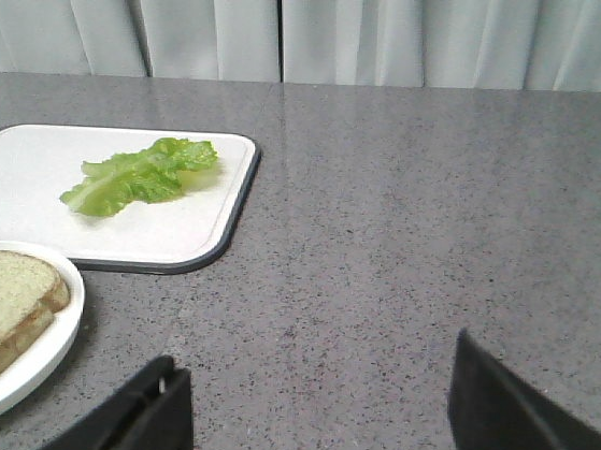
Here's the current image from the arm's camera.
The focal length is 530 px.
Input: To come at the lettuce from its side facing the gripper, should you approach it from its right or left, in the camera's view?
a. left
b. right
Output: b
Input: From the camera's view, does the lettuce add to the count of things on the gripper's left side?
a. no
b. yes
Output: b
